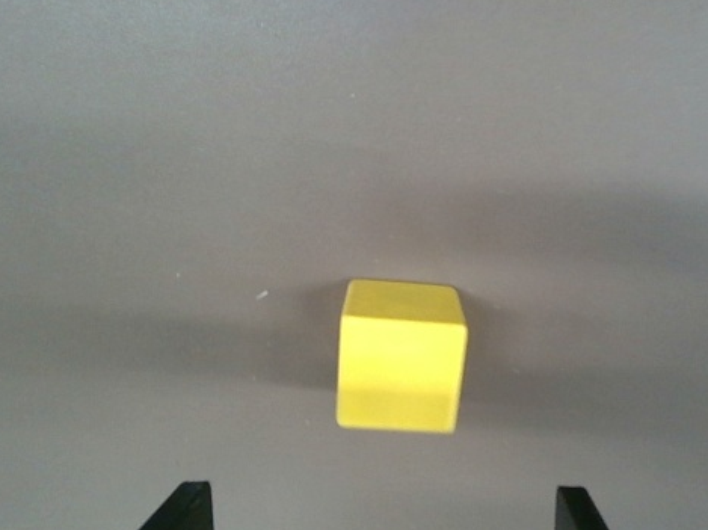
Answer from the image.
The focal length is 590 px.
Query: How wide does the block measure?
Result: 5.0 centimeters
